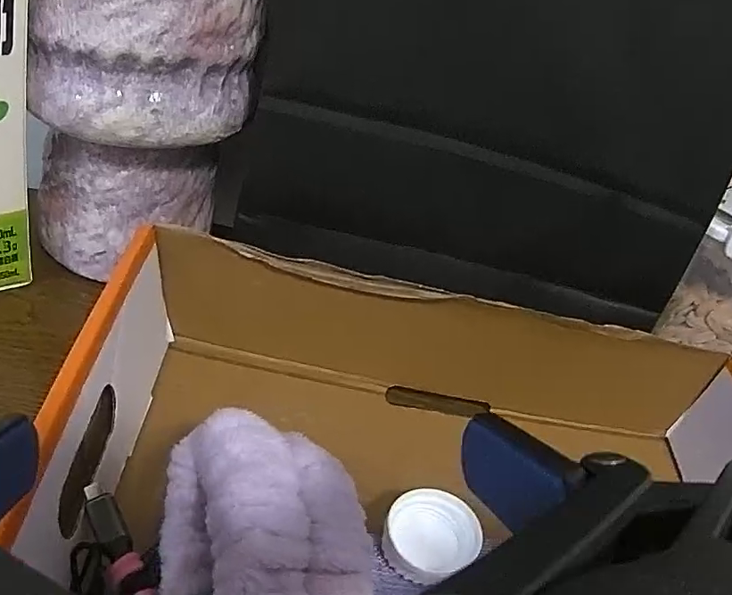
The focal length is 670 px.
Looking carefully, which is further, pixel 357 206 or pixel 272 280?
pixel 357 206

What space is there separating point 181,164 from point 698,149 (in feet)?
0.899

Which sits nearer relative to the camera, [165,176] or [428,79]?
[428,79]

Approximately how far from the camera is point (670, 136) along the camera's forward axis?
31.1 cm

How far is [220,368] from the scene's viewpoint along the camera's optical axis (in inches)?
12.88

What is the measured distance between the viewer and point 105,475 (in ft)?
0.776

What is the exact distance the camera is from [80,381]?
0.208 meters

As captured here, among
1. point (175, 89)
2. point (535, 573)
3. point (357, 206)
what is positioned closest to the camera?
point (535, 573)

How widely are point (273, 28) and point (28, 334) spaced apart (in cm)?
19.7

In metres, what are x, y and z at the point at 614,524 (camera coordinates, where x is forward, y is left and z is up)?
(0.085, -0.036, -0.031)

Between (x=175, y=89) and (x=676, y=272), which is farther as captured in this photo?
(x=676, y=272)

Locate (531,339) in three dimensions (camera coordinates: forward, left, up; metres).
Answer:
(0.331, -0.085, -0.022)

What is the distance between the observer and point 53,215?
1.121ft

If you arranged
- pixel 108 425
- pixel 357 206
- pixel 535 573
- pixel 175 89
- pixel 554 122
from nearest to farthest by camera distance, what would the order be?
pixel 535 573
pixel 108 425
pixel 175 89
pixel 554 122
pixel 357 206

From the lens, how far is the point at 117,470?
9.89 inches

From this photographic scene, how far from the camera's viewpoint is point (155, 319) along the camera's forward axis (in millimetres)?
300

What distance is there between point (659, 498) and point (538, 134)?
0.252m

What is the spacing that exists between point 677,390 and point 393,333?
17.4 cm

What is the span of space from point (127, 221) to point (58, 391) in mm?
160

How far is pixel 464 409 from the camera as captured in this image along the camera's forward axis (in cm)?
35.2

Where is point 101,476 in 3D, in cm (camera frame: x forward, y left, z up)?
(23.3, 9.9, -7.0)

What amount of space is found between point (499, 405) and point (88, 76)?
27.0 centimetres

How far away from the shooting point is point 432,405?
1.147 ft
